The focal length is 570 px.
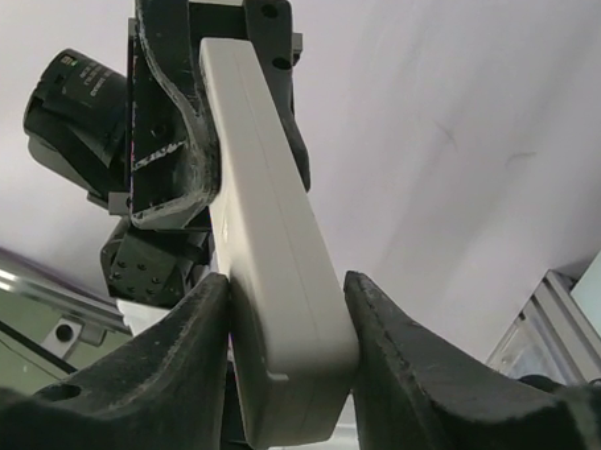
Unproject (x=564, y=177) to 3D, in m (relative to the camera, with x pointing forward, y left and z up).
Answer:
(0.704, -0.326, 0.059)

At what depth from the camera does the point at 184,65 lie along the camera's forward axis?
0.702 ft

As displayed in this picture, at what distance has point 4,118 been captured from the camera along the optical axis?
71.4 cm

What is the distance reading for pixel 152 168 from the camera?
0.722 feet

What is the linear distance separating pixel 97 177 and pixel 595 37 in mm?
571

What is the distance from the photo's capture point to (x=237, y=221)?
13.8cm

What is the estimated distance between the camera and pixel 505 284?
774 mm

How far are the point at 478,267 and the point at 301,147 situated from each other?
635 mm

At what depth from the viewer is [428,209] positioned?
28.93 inches

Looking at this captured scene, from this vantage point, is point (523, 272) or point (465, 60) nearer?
point (465, 60)

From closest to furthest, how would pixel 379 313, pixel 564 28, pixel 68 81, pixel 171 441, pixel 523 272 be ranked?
pixel 171 441, pixel 379 313, pixel 68 81, pixel 564 28, pixel 523 272

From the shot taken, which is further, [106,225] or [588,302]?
[106,225]

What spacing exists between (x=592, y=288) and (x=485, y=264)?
0.14 m

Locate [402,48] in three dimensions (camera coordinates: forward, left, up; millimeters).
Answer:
(653, -117, 204)

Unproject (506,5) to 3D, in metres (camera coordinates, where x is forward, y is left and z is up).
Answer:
(0.627, -0.228, 0.243)

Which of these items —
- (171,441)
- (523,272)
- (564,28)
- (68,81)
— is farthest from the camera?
(523,272)

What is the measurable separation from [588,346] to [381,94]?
0.37 m

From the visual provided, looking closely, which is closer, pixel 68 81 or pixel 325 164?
pixel 68 81

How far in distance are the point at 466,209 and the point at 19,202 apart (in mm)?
599

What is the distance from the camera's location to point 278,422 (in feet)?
0.39

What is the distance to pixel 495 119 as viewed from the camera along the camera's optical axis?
2.233 ft

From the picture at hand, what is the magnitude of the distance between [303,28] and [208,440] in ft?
1.99

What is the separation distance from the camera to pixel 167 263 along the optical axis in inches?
13.72
